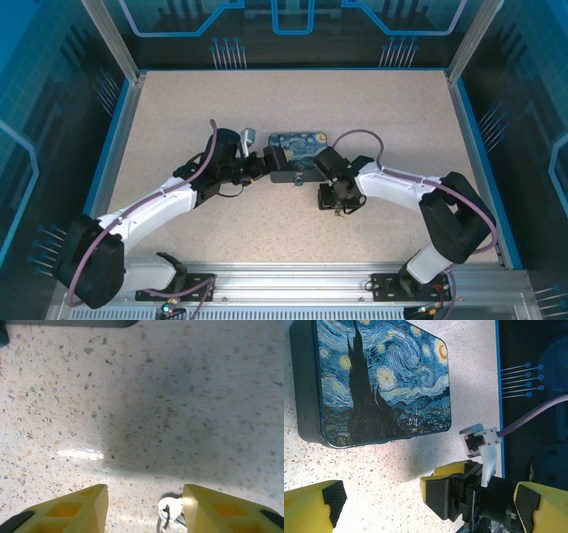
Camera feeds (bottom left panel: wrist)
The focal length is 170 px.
1. What side-to-side motion aligns the claw with the key seen at column 170, row 509? (Unit: centimetres) Reply in plain English.
The lateral offset of the key seen at column 170, row 509 from the gripper fingertips is 1.7 cm to the right.
2. In the direction the gripper is pointing, how far off is the key seen at column 170, row 509? (Unit: centimetres) Reply in plain English.
The fingertips would come level with the key seen at column 170, row 509 after a forward move of 1.0 cm.
3. Should the arm shift up or down, in the image from its camera, to be aimed at the key seen at column 170, row 509? Reply in plain English.
Aiming the end effector at the key seen at column 170, row 509 requires, in the camera image, a move down.
